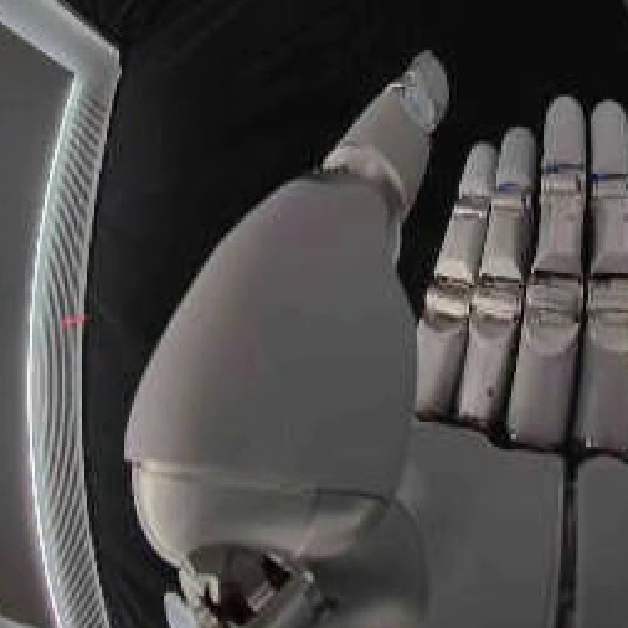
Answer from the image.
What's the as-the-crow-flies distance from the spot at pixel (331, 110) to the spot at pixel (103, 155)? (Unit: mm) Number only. 1309
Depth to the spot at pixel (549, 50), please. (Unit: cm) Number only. 43.8
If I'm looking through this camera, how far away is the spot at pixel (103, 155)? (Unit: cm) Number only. 142.0
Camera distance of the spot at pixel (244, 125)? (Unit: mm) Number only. 881
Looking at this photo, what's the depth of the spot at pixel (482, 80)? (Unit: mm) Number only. 520
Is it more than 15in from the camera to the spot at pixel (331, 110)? Yep.
